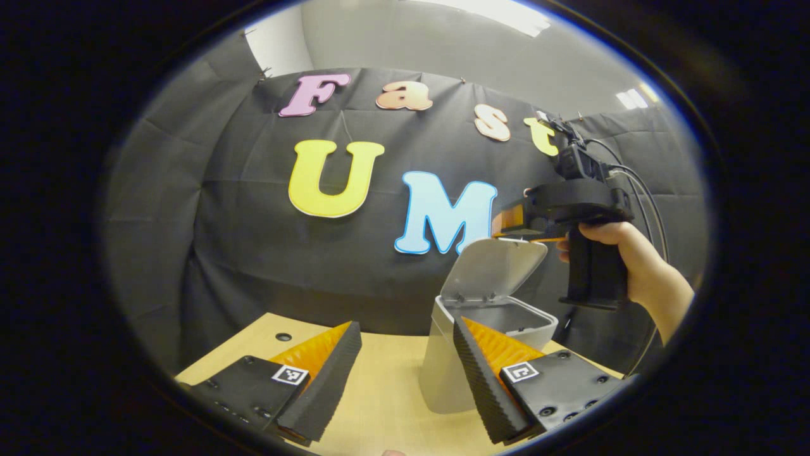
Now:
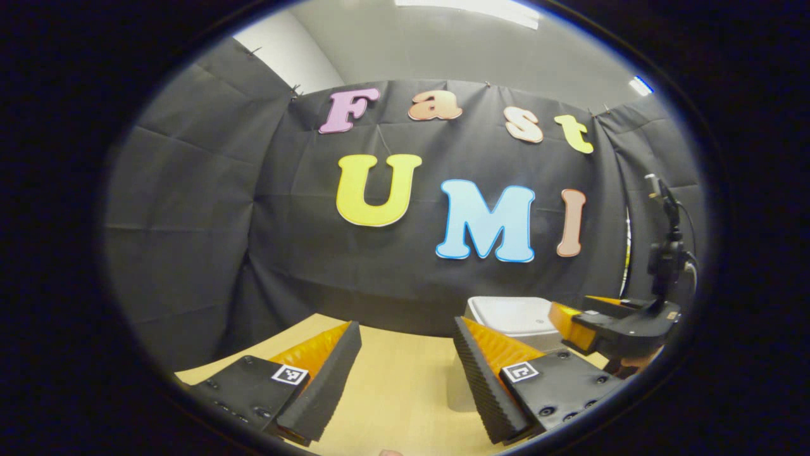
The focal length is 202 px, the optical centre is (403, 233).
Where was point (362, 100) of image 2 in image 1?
[330, 85]
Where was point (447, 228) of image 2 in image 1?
[407, 222]
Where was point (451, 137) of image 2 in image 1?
[417, 128]
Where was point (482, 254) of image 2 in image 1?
[443, 250]
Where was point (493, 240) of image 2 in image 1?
[454, 235]
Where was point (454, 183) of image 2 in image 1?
[416, 175]
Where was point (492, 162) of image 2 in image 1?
[457, 156]
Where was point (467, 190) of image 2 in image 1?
[430, 183]
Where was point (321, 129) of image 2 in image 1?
[282, 112]
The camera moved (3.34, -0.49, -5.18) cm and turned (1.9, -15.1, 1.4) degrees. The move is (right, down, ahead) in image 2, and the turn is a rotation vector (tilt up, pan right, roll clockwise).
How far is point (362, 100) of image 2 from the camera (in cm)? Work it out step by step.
Match in image 1: (330, 85)
Lens distortion: too large to triangulate
Depth ≈ 85.1 cm
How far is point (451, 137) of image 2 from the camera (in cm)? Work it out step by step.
Match in image 1: (417, 128)
Lens distortion: too large to triangulate
Depth ≈ 77.0 cm
